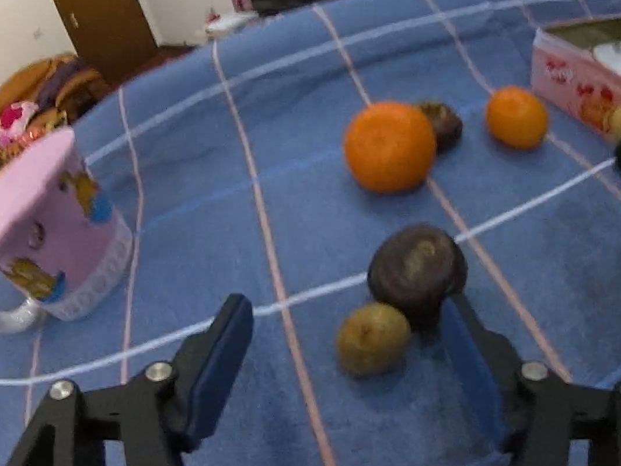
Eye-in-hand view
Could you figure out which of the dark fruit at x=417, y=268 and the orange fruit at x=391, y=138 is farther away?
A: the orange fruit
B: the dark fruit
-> A
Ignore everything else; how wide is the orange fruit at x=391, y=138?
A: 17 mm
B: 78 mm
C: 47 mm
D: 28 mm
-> C
